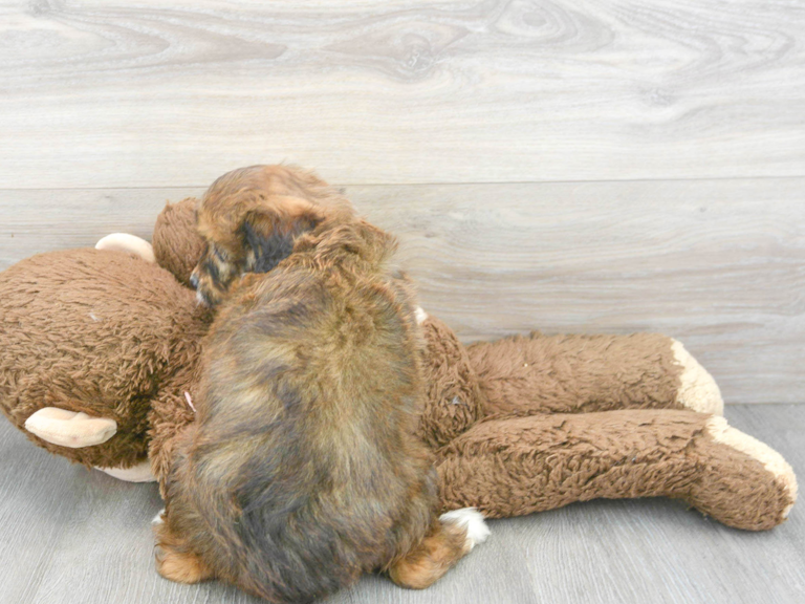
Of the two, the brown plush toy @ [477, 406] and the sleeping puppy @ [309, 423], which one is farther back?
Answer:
brown plush toy
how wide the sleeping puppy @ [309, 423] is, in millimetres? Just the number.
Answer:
120
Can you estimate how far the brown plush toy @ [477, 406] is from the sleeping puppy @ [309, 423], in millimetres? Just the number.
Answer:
164
